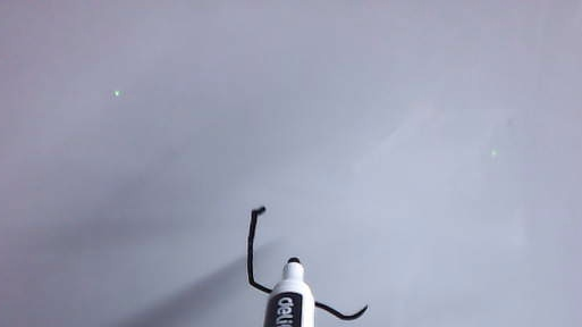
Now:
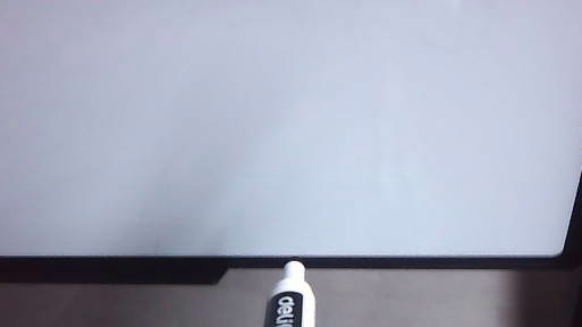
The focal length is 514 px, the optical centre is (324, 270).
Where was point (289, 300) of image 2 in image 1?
moved
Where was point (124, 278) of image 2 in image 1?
out of view
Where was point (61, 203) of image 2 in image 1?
out of view
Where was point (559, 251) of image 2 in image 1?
out of view
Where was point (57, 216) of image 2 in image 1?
out of view
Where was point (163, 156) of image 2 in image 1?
out of view
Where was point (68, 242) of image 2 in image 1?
out of view
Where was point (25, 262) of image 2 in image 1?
out of view
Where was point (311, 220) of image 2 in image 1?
out of view
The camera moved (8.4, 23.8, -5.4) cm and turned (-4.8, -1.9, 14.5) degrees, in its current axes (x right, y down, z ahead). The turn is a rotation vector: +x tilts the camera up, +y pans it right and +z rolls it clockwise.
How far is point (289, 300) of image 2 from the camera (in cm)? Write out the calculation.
Same point in image 1: it moved, so can't triangulate
Depth ~ 14.9 cm
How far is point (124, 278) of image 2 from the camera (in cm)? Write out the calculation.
Same point in image 1: out of view, so can't triangulate
Depth ~ 51.8 cm
